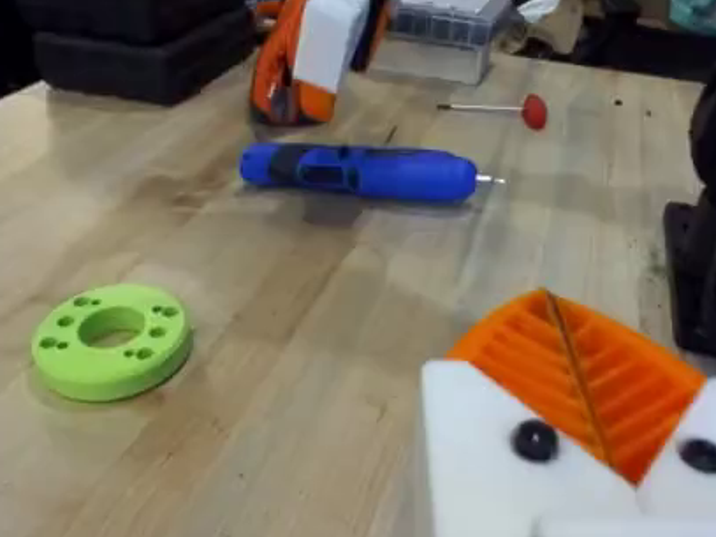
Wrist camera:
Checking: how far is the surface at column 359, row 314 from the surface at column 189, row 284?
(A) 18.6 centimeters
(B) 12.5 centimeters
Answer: B
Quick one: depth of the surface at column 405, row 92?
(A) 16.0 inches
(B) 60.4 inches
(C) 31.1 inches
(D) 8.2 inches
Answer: C
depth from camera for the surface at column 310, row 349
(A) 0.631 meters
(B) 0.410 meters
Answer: B
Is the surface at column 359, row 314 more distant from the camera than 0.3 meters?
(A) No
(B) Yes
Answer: B
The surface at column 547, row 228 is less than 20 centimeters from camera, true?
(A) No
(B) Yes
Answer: A
